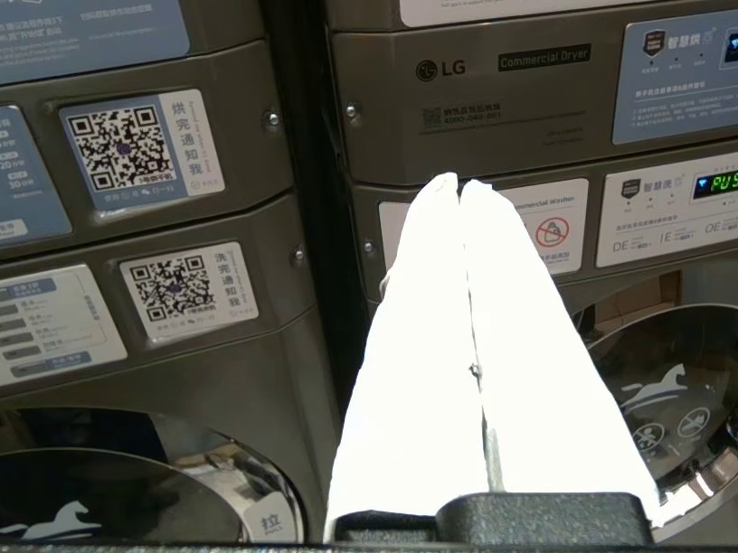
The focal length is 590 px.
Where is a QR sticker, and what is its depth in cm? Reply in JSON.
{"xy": [120, 140], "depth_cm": 43.7}
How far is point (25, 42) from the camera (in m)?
0.386
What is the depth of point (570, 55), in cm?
47.0
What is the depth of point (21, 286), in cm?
47.0
